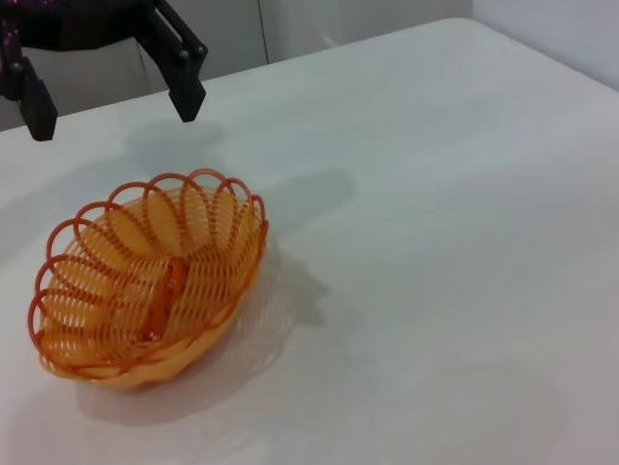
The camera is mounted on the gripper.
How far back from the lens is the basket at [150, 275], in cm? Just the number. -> 48.0
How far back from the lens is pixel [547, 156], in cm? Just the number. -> 59.8
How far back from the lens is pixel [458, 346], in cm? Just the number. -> 42.7
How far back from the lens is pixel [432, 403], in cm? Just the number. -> 39.4
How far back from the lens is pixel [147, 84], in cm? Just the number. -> 194.1
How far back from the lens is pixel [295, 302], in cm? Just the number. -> 47.1
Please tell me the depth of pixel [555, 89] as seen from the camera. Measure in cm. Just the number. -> 69.9
